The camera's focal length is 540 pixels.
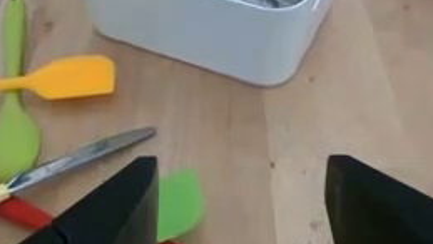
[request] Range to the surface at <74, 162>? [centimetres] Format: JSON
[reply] {"result_cm": 36.5}
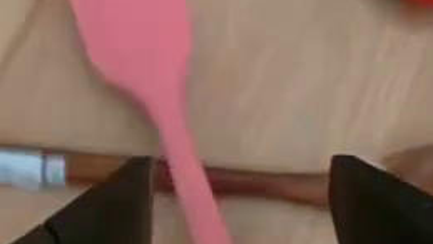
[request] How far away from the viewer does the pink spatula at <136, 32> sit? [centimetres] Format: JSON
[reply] {"result_cm": 19.3}
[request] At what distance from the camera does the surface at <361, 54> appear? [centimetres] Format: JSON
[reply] {"result_cm": 21.7}
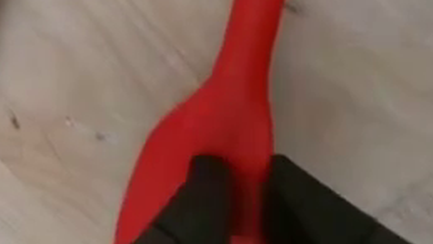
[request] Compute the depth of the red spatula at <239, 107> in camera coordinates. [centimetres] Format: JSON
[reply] {"result_cm": 10.4}
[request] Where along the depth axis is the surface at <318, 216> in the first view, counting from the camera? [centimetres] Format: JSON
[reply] {"result_cm": 34.1}
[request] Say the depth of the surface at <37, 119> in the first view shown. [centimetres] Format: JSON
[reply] {"result_cm": 39.9}
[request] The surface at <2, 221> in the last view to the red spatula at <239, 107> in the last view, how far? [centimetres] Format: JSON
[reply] {"result_cm": 6.1}
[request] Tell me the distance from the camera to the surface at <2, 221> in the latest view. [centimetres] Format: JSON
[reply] {"result_cm": 12.1}
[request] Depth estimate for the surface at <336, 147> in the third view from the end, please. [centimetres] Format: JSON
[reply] {"result_cm": 37.3}
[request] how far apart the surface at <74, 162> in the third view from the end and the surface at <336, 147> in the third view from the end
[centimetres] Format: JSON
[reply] {"result_cm": 17.8}
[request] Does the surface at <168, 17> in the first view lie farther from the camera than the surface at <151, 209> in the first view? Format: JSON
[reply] {"result": true}
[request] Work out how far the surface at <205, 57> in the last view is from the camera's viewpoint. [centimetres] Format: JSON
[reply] {"result_cm": 10.8}
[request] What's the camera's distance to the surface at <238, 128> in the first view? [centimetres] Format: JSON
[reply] {"result_cm": 38.7}
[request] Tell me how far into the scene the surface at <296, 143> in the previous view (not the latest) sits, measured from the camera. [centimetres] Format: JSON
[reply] {"result_cm": 20.6}
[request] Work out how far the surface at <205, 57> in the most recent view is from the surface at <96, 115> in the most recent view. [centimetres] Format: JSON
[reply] {"result_cm": 2.6}
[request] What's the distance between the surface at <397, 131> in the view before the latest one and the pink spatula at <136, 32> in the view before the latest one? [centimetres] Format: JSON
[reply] {"result_cm": 10.6}
